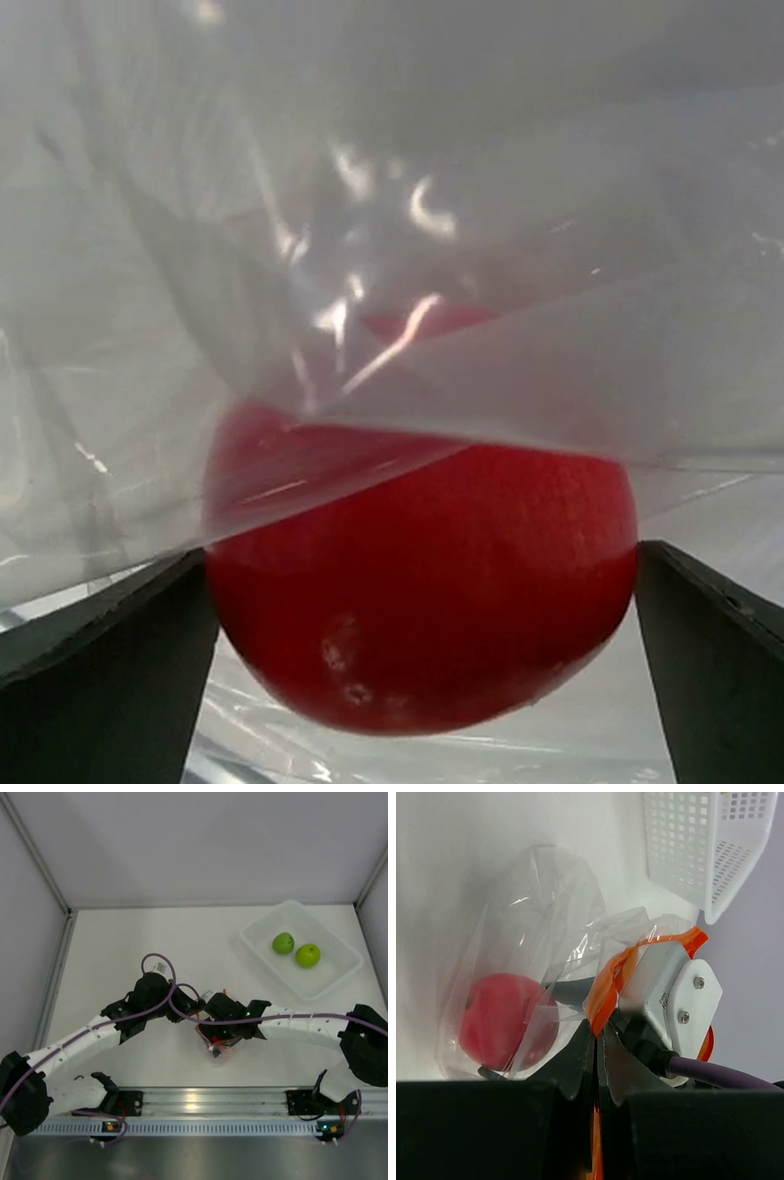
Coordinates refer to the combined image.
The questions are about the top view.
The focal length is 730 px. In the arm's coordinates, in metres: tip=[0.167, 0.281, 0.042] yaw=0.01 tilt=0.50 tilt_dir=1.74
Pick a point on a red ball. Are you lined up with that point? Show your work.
Red ball: at (426, 595)
Going straight down, the gripper lands at: (425, 550)
Error right in the image ≈ 0.003 m
Error up in the image ≈ 0.010 m (measured parallel to the ground, though from here the point appears below the landing spot)
Image right, in the arm's axes = (cos(yaw), sin(yaw)) = (cos(0.01), sin(0.01)) = (1.000, 0.010)
Image up, in the arm's axes = (-sin(yaw), cos(yaw)) = (-0.010, 1.000)
Move = error right · image right + error up · image up = 0.003 · (1.000, 0.010) + 0.010 · (-0.010, 1.000) = (0.003, 0.010) m
Goal = tip + move = (0.167, 0.281) + (0.003, 0.010) = (0.170, 0.291) m
Length of the move = √(0.003² + 0.010²) = 0.010 m
Lined up (within 0.02 m)? 0.010 < 0.02, so yes
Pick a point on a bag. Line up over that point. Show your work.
Bag: at (593, 224)
Going straight down, the gripper lands at: (425, 550)
Error right in the image ≈ 0.032 m
Error up in the image ≈ 0.063 m
Image right, in the arm's axes = (cos(yaw), sin(yaw)) = (cos(0.01), sin(0.01)) = (1.000, 0.010)
Image up, in the arm's axes = (-sin(yaw), cos(yaw)) = (-0.010, 1.000)
Move = error right · image right + error up · image up = 0.032 · (1.000, 0.010) + 0.063 · (-0.010, 1.000) = (0.031, 0.063) m
Goal = tip + move = (0.167, 0.281) + (0.031, 0.063) = (0.198, 0.344) m
Length of the move = √(0.031² + 0.063²) = 0.070 m
Lined up to begin with (within 0.02 m)? 0.070 ≥ 0.02, so no
